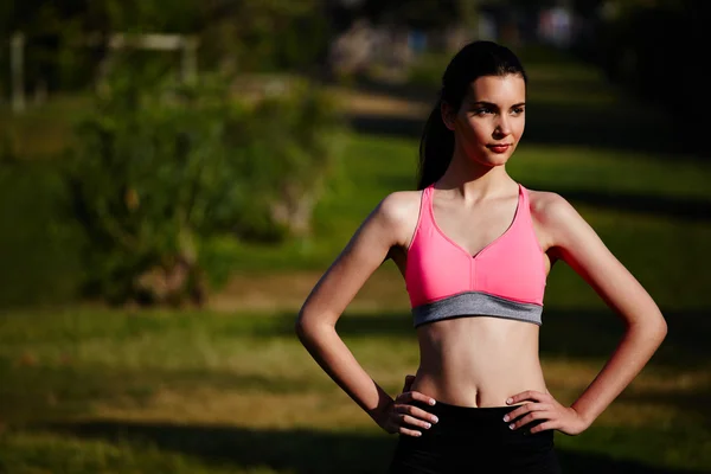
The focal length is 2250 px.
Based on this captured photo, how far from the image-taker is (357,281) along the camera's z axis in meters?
5.77

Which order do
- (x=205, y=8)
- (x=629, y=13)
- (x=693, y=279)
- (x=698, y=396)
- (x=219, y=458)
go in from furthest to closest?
1. (x=629, y=13)
2. (x=205, y=8)
3. (x=693, y=279)
4. (x=698, y=396)
5. (x=219, y=458)

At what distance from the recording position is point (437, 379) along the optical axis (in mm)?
5582

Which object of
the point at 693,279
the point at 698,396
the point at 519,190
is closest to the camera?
the point at 519,190

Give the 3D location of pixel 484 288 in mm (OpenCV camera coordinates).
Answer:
(317, 127, 5533)

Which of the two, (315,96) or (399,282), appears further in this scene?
(315,96)

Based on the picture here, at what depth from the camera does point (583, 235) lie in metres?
5.66

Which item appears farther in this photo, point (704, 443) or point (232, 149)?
point (232, 149)

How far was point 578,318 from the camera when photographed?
2348cm

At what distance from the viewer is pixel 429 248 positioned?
5.58 meters

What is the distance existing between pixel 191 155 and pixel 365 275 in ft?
59.4

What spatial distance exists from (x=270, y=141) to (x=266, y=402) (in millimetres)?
17462

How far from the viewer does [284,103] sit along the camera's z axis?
112 feet

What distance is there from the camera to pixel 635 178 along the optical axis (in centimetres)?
4990

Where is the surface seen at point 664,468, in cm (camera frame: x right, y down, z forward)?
(170, 128, 1239)

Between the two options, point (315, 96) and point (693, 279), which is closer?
point (693, 279)

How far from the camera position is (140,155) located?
2357 centimetres

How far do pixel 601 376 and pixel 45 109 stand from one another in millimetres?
41904

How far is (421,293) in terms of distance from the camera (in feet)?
18.3

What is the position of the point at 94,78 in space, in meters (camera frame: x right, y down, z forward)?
(-5.20, -3.15, 44.68)

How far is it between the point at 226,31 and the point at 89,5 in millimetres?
13777

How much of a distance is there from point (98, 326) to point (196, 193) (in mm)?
2863

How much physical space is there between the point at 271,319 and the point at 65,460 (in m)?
9.98
